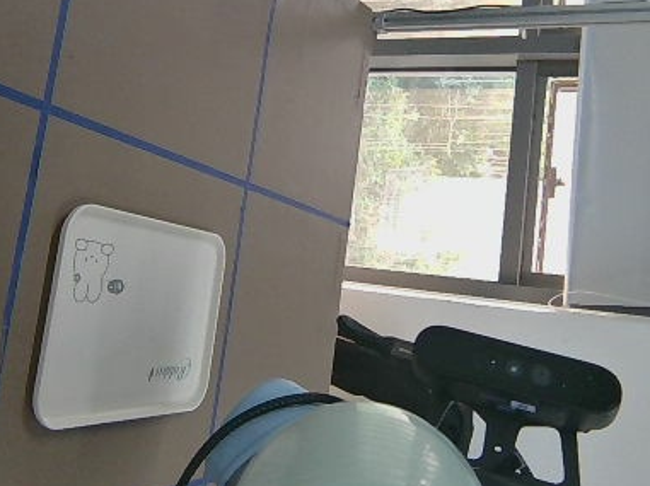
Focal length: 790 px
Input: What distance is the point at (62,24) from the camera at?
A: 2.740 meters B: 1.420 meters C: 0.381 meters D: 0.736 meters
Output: D
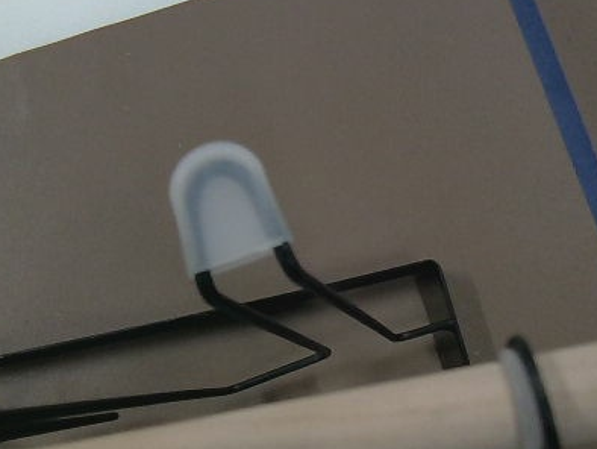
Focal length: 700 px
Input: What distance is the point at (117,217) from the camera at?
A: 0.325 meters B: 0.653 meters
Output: A
